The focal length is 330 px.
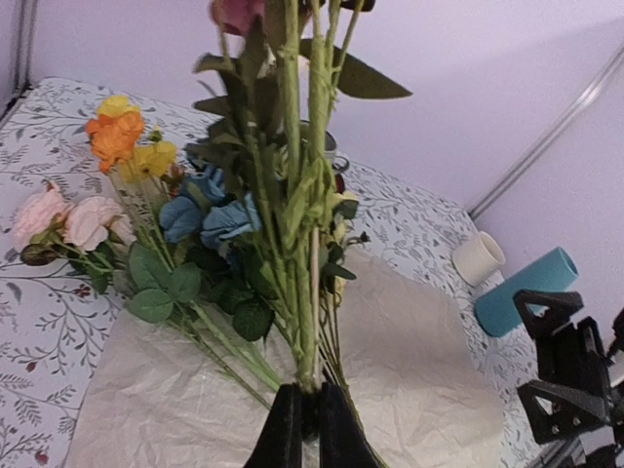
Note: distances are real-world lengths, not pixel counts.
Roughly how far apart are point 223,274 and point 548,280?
1.756 ft

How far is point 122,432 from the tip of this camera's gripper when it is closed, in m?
0.227

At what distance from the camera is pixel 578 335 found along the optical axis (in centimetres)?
23.6

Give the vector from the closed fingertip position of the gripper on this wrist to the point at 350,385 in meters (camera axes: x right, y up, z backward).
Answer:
(0.047, -0.127, -0.258)

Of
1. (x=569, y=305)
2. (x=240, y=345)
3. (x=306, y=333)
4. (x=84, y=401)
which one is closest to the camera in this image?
(x=306, y=333)

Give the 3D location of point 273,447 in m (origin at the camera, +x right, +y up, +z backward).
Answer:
(-0.008, -0.047, -0.061)

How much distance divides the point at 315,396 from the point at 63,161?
43.3cm

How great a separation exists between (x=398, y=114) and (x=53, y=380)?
2.338ft

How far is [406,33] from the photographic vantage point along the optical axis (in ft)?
1.684

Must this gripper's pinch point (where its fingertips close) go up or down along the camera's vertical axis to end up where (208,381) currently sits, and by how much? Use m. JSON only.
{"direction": "down", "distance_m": 0.093}

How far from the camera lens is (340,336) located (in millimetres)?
404

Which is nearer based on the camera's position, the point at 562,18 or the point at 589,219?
the point at 562,18

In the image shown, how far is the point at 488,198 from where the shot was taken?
92.1cm

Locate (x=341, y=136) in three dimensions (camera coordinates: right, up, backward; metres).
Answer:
(0.068, 0.196, -0.675)

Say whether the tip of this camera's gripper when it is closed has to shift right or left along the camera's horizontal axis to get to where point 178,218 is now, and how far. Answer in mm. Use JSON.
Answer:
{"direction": "left", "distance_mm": 114}

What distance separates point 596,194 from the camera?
63.2 centimetres

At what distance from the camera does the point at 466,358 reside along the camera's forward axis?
0.500 meters

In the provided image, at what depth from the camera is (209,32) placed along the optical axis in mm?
455

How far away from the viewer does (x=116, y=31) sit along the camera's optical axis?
407 mm

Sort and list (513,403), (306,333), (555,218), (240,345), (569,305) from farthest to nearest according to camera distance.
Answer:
1. (555,218)
2. (513,403)
3. (240,345)
4. (569,305)
5. (306,333)

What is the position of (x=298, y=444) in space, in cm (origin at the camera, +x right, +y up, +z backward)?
(-0.2, -5.0, -6.6)

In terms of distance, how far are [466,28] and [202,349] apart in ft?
2.238

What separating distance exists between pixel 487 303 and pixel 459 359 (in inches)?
6.22

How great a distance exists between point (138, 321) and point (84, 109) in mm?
360

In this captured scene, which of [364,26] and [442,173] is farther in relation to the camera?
[442,173]

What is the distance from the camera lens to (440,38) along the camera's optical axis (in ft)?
1.728

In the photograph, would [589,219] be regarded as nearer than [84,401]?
No
